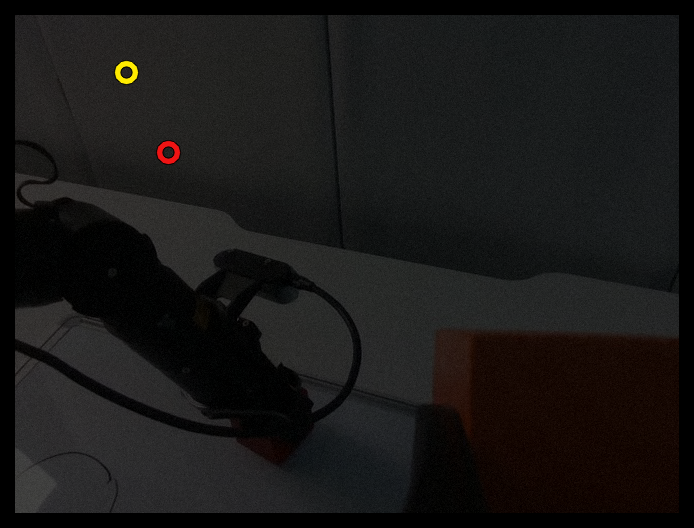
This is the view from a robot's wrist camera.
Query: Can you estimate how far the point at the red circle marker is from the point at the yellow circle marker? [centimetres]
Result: Approx. 11.3 centimeters.
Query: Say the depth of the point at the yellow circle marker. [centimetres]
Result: Approx. 79.4 centimeters.
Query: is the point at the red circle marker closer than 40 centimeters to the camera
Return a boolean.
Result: False
